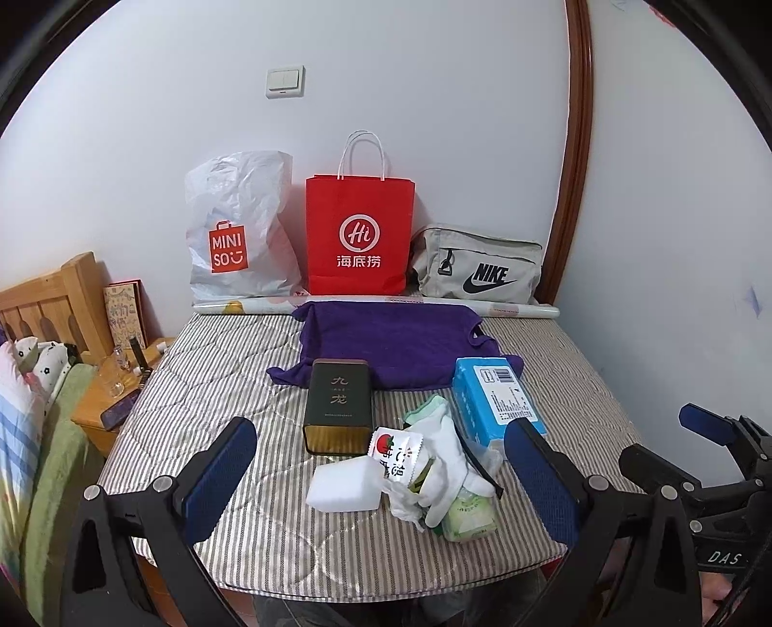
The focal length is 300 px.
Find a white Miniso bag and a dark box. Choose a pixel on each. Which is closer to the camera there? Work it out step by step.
White Miniso bag: at (242, 255), depth: about 53.2 cm
Dark box: at (338, 412), depth: about 33.1 cm
Comparison: 33.1 < 53.2
Closer to the camera: dark box
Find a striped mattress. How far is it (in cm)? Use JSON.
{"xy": [269, 545], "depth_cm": 24.0}
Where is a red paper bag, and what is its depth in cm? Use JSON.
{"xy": [357, 218], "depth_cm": 58.8}
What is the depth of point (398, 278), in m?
0.680
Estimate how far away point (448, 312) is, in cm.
62.1
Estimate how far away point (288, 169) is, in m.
0.537
